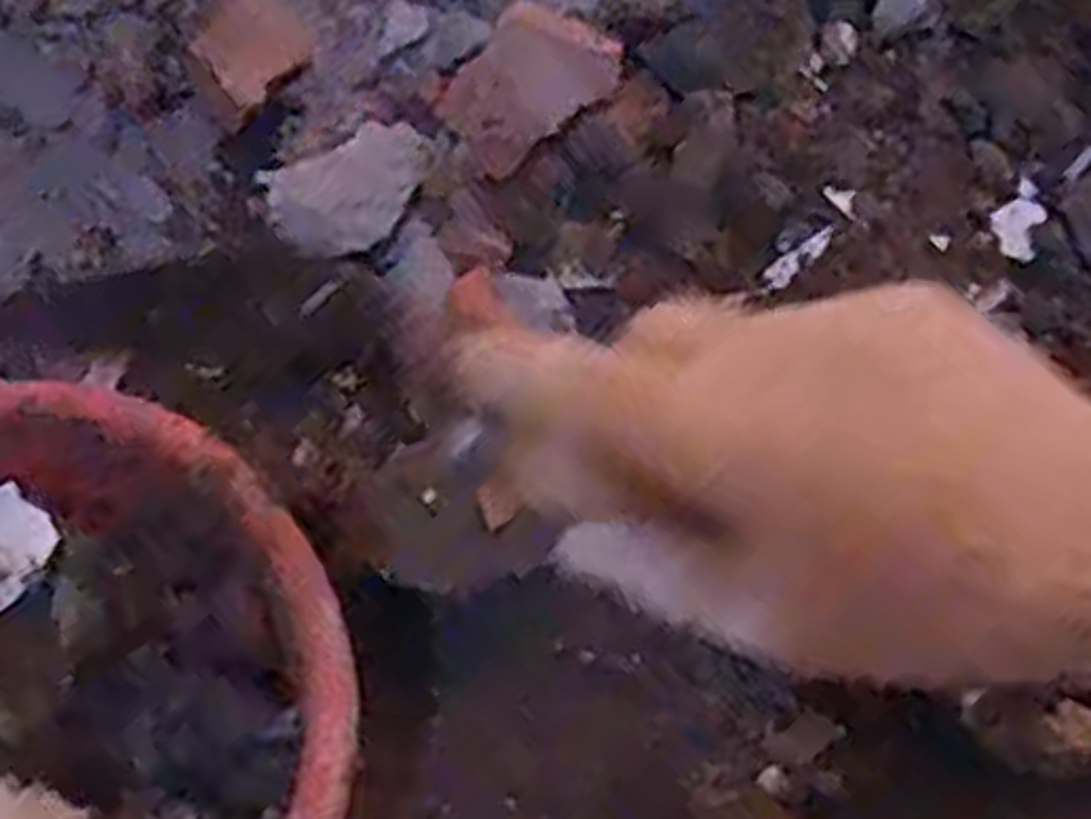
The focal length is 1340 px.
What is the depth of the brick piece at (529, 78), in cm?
59.5
